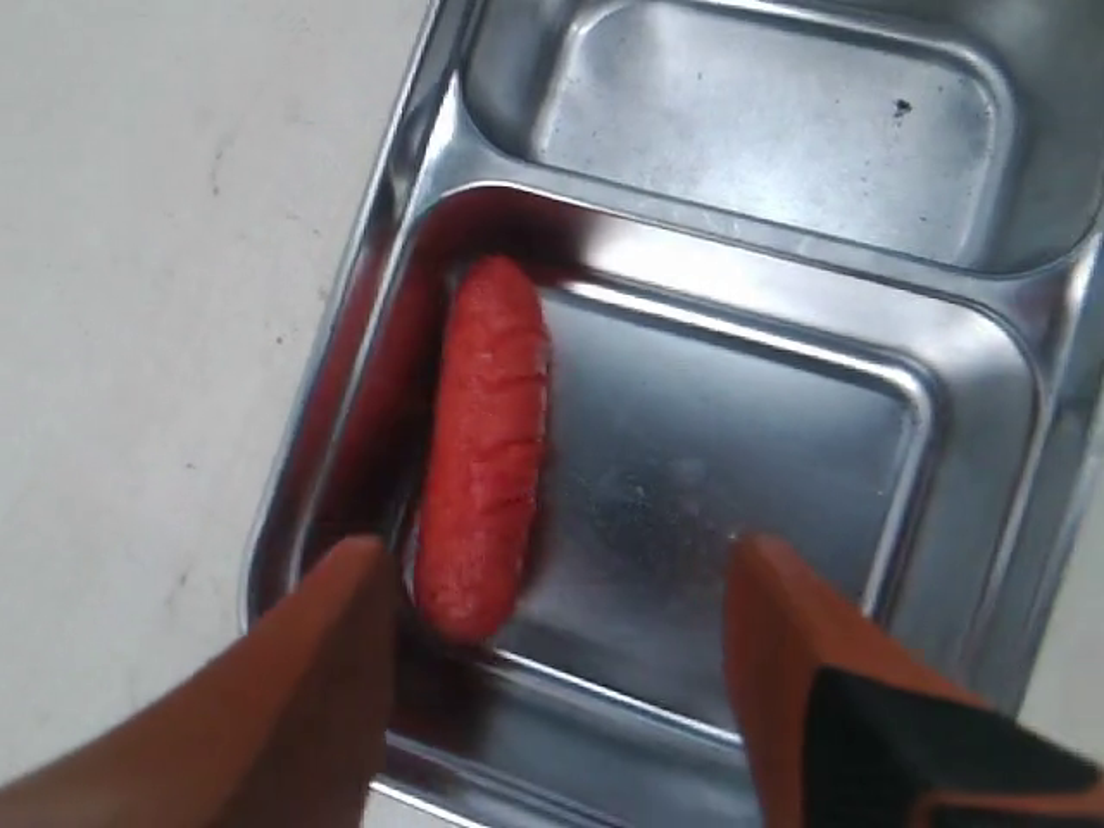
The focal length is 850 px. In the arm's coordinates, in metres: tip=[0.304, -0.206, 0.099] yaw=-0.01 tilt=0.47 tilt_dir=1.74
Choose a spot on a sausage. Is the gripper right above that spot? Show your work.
Sausage: at (492, 392)
Spot straight below the gripper: (593, 537)
Error right in the image: about -0.022 m
Error up in the image: about 0.036 m
Image right, in the arm's axes = (cos(yaw), sin(yaw)) = (cos(-0.01), sin(-0.01)) = (1.000, -0.010)
Image up, in the arm's axes = (-sin(yaw), cos(yaw)) = (0.010, 1.000)
Move = error right * image right + error up * image up = -0.022 * (1.000, -0.010) + 0.036 * (0.010, 1.000) = (-0.022, 0.036) m
New position = tip + move = (0.304, -0.206) + (-0.022, 0.036) = (0.282, -0.170) m
Length of the move = sqrt((-0.022)^2 + 0.036^2) = 0.042 m
Lined up (within 0.02 m)? 0.042 >= 0.02, so no
